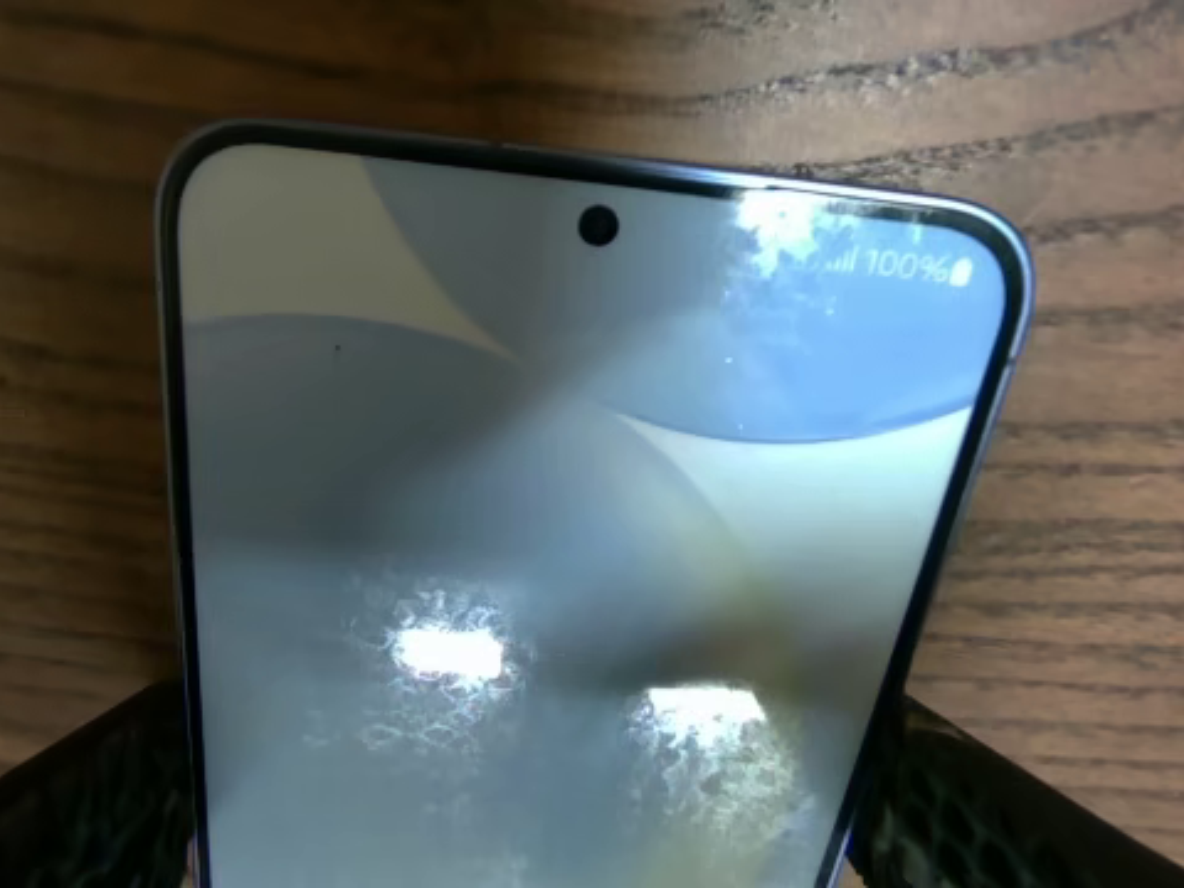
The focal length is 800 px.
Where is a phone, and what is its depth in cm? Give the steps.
Position in the image: (583, 393)
Opposite edges: (173, 505), (960, 505)
Span in the image = 960 - 173 = 787 px
Real span ≈ 7.3 cm
Depth = focal length · real span / span in the image = 800 · 7.3 / 787 = 7.4 cm
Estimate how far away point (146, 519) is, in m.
0.089
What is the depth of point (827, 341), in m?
0.068
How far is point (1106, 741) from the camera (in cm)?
9.7
